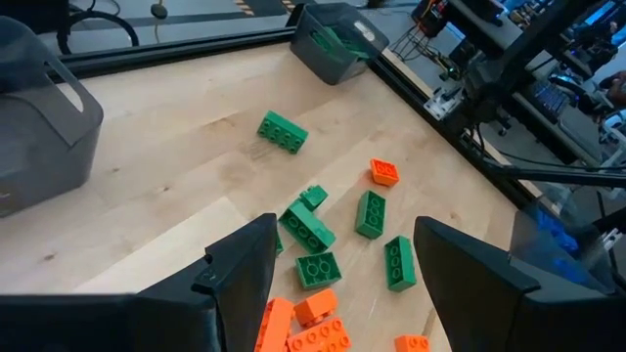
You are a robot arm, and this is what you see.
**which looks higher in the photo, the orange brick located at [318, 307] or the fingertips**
The fingertips

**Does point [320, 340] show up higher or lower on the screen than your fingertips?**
Lower

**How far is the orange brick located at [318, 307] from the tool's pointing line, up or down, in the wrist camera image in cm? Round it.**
Down: 17 cm

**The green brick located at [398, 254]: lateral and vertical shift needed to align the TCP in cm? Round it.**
Right: 10 cm, down: 18 cm

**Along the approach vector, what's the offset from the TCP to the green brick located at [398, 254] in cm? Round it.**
Around 26 cm

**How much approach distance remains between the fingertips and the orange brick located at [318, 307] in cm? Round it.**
Around 15 cm

